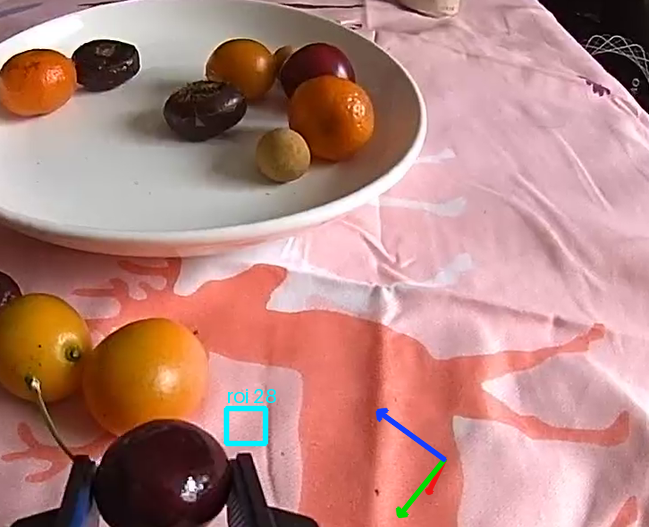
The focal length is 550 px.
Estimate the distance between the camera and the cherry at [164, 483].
about 9.6 cm

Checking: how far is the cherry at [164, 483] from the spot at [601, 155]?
about 34.1 cm

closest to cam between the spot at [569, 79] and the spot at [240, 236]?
the spot at [240, 236]

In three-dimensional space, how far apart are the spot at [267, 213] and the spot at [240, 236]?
about 5.1 cm

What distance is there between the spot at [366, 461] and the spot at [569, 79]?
about 36.8 cm

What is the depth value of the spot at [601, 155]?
about 33.0 cm

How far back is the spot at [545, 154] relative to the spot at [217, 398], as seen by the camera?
about 14.2 cm

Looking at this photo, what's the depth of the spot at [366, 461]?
about 17.0 cm

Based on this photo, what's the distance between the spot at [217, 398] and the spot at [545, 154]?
about 25.3 cm

